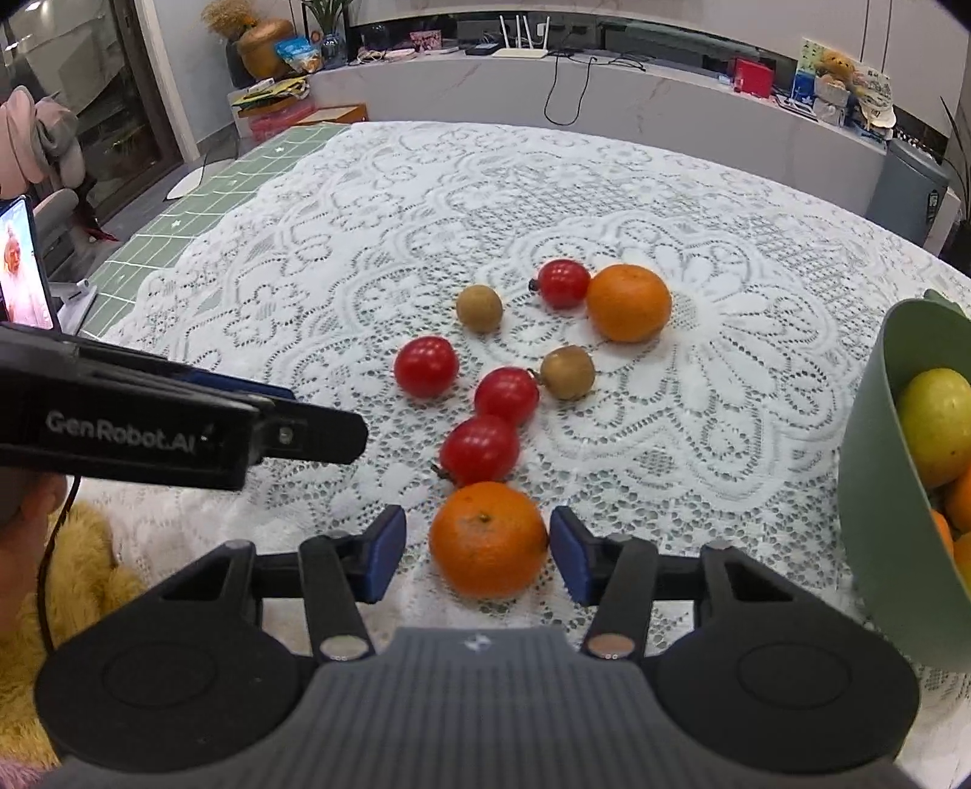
the orange near (x=487, y=538) real width: 41 millimetres.
